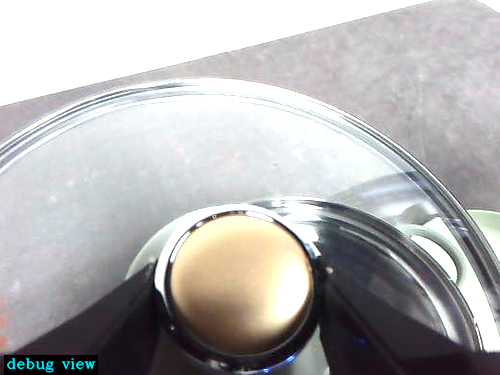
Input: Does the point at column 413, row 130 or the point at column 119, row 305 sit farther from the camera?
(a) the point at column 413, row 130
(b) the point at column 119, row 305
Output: a
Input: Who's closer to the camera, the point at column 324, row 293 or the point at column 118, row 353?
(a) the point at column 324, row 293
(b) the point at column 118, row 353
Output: b
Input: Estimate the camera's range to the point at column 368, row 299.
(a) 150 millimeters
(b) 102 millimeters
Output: b
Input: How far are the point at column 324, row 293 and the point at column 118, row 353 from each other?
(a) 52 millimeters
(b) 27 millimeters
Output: a
